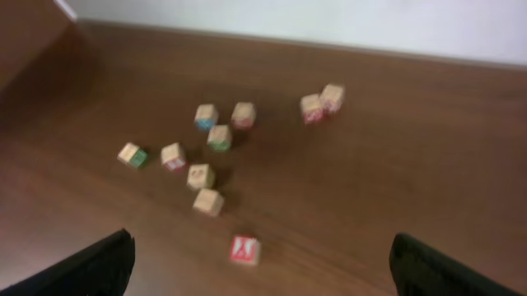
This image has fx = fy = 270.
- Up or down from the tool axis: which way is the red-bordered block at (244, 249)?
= down
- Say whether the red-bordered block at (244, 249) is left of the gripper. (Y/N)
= Y
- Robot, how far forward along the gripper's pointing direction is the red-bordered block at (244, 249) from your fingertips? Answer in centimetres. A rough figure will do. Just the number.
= 19
